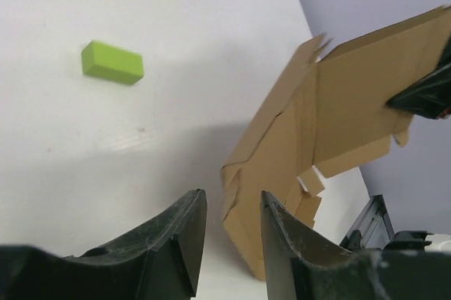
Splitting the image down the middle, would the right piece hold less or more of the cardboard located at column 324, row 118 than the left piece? more
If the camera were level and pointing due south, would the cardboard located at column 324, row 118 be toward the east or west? west
